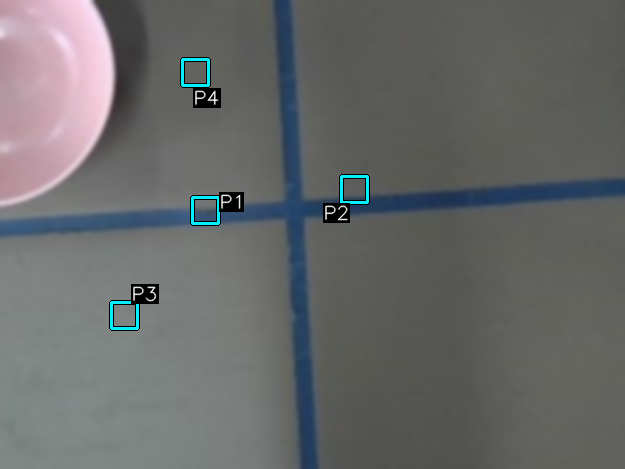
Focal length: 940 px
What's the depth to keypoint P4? about 52.4 cm
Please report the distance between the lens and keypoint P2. about 53.7 cm
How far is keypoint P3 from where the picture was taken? about 53.1 cm
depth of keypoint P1 about 53.0 cm
